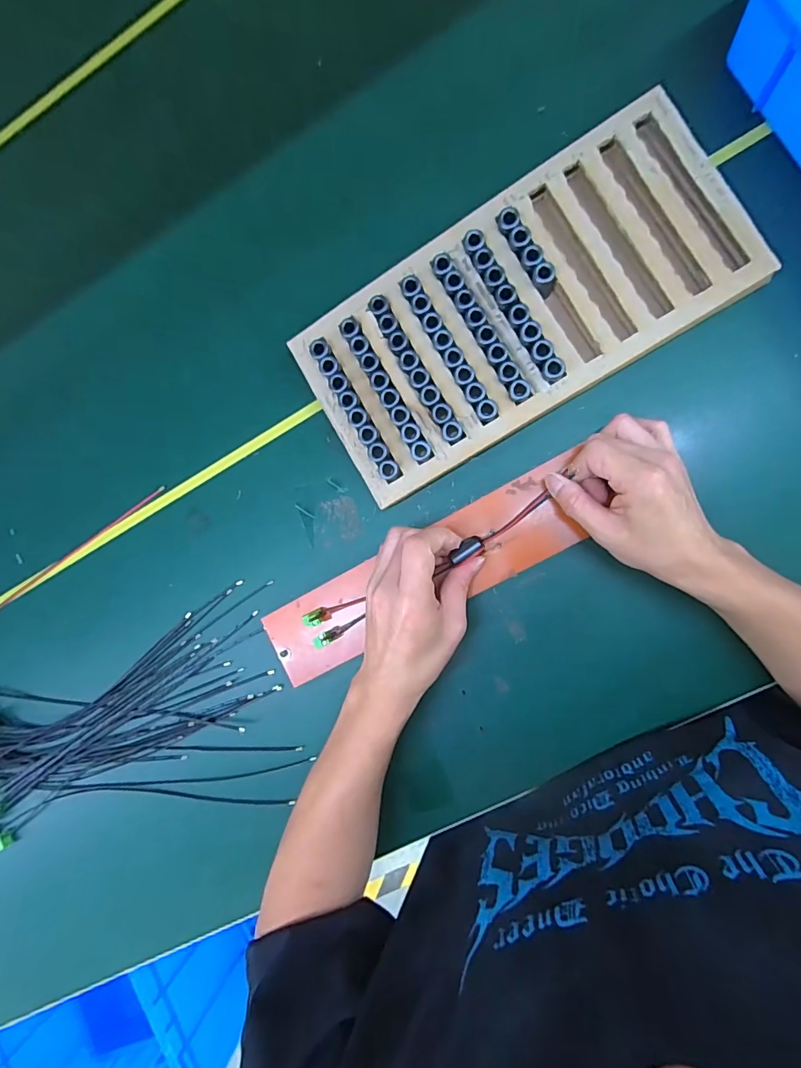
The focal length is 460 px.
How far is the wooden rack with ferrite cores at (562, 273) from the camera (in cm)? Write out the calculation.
Edges: (336, 432), (724, 178)
Physical span ≈ 39.5 cm
Span in pixels = √((724 - 336)² + (432 - 178)²) = 464 px
Depth = focal length · physical span / span in pixels = 460 · 39.5 / 464 = 39.2 cm
